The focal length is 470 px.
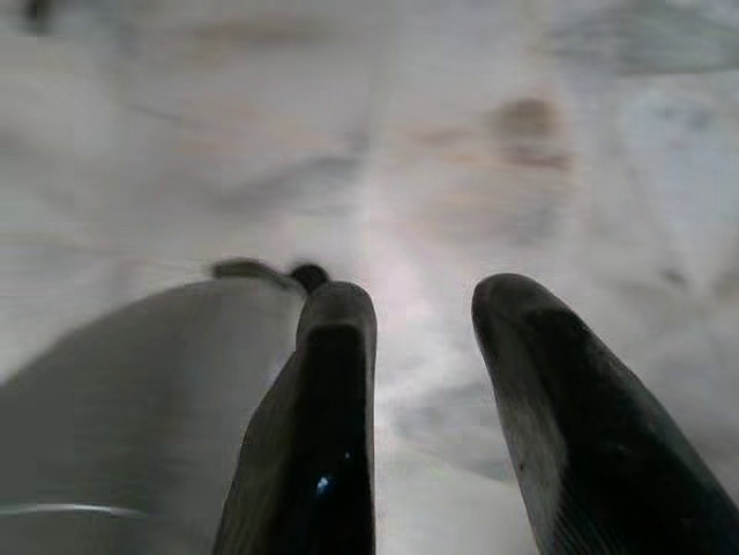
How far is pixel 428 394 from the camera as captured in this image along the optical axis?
0.601 m

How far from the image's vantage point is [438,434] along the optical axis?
60.2 cm

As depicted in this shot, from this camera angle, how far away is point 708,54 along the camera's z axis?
700 mm

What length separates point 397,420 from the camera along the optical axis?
0.599m

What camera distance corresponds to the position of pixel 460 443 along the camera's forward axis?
603 millimetres

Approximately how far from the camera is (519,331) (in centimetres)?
7.4

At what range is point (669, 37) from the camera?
694mm

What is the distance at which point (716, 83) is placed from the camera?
2.295 ft

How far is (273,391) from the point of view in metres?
0.065
